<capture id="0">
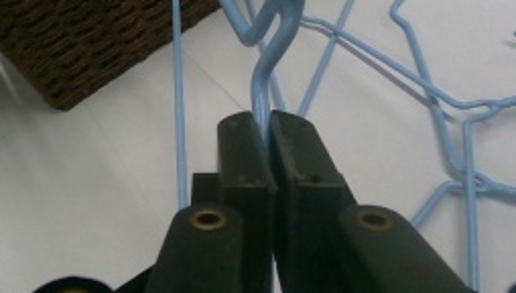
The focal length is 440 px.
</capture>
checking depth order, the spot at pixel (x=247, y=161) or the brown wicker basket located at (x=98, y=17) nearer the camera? The spot at pixel (x=247, y=161)
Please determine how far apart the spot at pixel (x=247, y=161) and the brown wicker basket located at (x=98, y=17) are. 28.6 cm
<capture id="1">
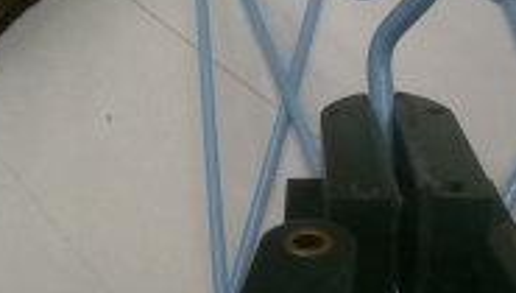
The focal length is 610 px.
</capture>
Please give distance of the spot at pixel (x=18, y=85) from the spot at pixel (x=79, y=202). 7.9 cm
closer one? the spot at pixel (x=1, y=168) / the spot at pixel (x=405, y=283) The spot at pixel (x=405, y=283)
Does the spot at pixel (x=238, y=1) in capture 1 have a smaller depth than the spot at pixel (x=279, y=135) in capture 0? No
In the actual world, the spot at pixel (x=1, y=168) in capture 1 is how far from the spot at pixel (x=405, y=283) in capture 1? 23.6 cm
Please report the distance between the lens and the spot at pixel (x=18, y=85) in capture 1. 29.7 cm
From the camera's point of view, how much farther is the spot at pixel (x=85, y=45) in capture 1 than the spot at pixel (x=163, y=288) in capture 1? 7.0 cm
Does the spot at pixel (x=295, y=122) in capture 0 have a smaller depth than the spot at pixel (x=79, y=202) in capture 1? Yes
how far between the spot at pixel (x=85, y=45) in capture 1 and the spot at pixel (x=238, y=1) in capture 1 7.7 cm
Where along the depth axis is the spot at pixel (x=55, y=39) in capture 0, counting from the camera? 31.6 cm
